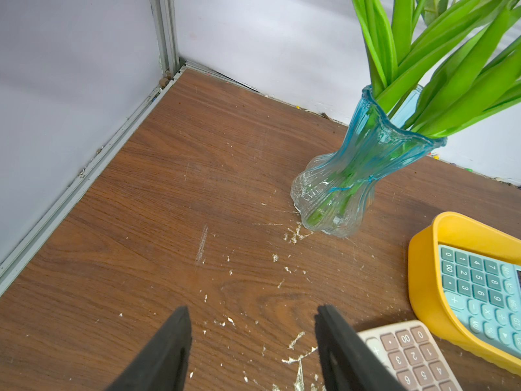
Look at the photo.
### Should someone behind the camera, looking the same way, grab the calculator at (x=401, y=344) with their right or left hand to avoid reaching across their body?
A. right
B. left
A

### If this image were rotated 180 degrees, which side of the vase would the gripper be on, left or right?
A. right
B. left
A

